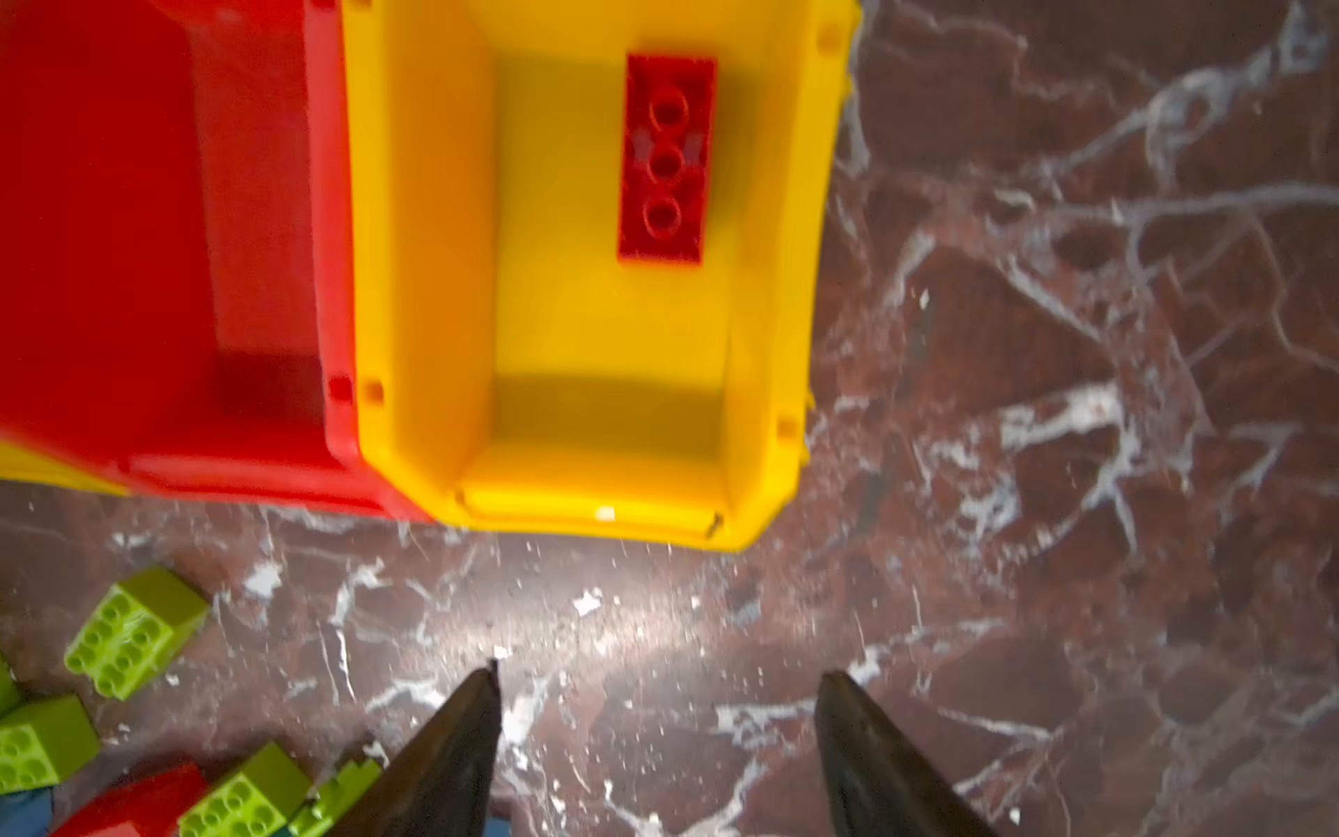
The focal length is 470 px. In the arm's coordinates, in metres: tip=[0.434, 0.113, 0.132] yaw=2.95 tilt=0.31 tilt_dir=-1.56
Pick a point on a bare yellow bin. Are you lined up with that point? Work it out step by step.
Bare yellow bin: pixel (583, 393)
Where the gripper would land: (661, 529)
Error right in the picture ≈ -0.034 m
Error up in the picture ≈ 0.043 m
Picture right, in the arm's axes = (cos(yaw), sin(yaw)) = (cos(2.95), sin(2.95)) = (-0.982, 0.190)
Picture up, in the arm's axes = (-sin(yaw), cos(yaw)) = (-0.190, -0.982)
Move = error right · picture right + error up · picture up = -0.034 · (-0.982, 0.190) + 0.043 · (-0.190, -0.982) = (0.025, -0.049) m
Target = tip + move = (0.434, 0.113) + (0.025, -0.049) = (0.459, 0.064) m
Distance to move = √(0.025² + (-0.049)²) = 0.055 m
Lined up (within 0.02 m)? 0.055 ≥ 0.02, so no
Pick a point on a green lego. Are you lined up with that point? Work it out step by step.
Green lego: pixel (337, 789)
Where the gripper would land: (661, 529)
Error right in the picture ≈ -0.160 m
Error up in the picture ≈ -0.140 m
Picture right, in the arm's axes = (cos(yaw), sin(yaw)) = (cos(2.95), sin(2.95)) = (-0.982, 0.190)
Picture up, in the arm's axes = (-sin(yaw), cos(yaw)) = (-0.190, -0.982)
Move = error right · picture right + error up · picture up = -0.160 · (-0.982, 0.190) + (-0.140) · (-0.190, -0.982) = (0.184, 0.107) m
Target = tip + move = (0.434, 0.113) + (0.184, 0.107) = (0.618, 0.220) m
Distance to move = √(0.184² + 0.107²) = 0.213 m
Lined up (within 0.02 m)? 0.213 ≥ 0.02, so no
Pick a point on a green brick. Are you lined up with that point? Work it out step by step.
Green brick: pixel (150, 612)
Where the gripper would land: (661, 529)
Error right in the picture ≈ -0.232 m
Error up in the picture ≈ -0.048 m
Picture right, in the arm's axes = (cos(yaw), sin(yaw)) = (cos(2.95), sin(2.95)) = (-0.982, 0.190)
Picture up, in the arm's axes = (-sin(yaw), cos(yaw)) = (-0.190, -0.982)
Move = error right · picture right + error up · picture up = -0.232 · (-0.982, 0.190) + (-0.048) · (-0.190, -0.982) = (0.237, 0.003) m
Target = tip + move = (0.434, 0.113) + (0.237, 0.003) = (0.671, 0.116) m
Distance to move = √(0.237² + 0.003²) = 0.237 m
Lined up (within 0.02 m)? 0.237 ≥ 0.02, so no
